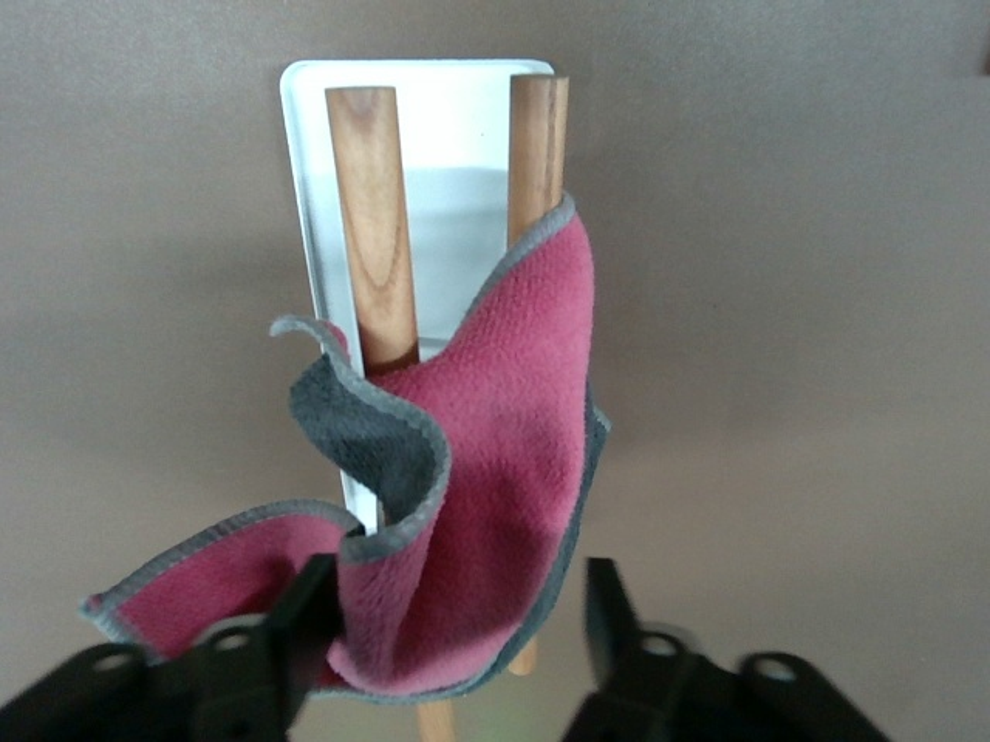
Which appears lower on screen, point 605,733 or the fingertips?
Point 605,733.
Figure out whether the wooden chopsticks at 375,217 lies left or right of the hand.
Left.
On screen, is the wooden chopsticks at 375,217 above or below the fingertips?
Above.
